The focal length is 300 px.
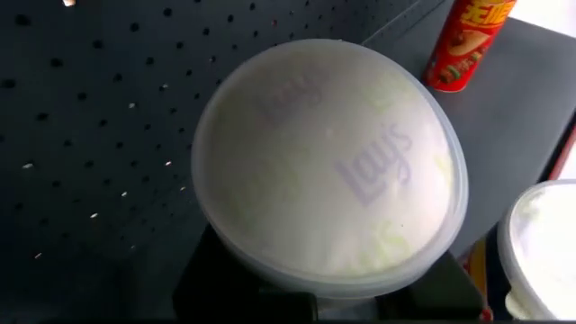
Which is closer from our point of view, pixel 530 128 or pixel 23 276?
pixel 23 276

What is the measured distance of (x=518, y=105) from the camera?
42.2cm

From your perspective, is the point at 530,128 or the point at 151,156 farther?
the point at 530,128

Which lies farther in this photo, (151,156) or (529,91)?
(529,91)

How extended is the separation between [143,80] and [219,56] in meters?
0.070

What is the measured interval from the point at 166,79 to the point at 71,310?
0.234 meters

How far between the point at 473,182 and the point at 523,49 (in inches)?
13.20

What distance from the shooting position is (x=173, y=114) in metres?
0.255

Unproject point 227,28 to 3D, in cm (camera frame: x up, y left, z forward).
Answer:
(11.8, 5.0, 24.7)

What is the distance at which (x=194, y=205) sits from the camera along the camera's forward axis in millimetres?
345

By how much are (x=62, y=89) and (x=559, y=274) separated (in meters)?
0.258

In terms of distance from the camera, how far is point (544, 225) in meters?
0.101

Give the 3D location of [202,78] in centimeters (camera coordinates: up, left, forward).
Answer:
(7.9, 7.4, 25.8)

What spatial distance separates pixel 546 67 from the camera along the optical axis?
0.475 metres

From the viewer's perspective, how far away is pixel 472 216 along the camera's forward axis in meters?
0.318

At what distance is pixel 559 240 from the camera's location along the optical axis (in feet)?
0.327

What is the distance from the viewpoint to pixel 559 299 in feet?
0.315

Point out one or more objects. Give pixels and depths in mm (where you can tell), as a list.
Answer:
- white lid [328, 171]
- red can [463, 45]: 385 mm
